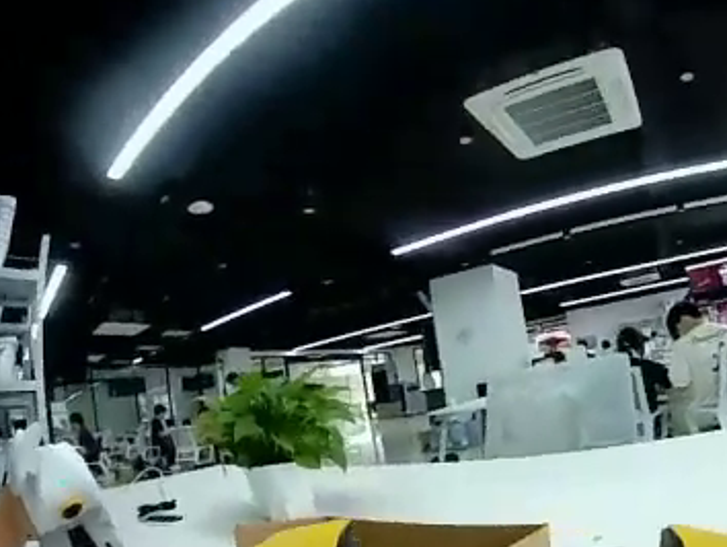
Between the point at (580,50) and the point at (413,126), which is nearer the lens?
The point at (580,50) is closest.
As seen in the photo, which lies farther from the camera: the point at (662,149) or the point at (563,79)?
The point at (662,149) is more distant.
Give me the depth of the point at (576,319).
The point at (576,319) sits about 4.41 meters away.
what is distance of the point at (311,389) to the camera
Maybe 0.92 meters.
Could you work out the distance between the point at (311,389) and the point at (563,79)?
Close to 2.11 meters.
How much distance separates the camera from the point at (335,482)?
Maybe 1.17 meters.
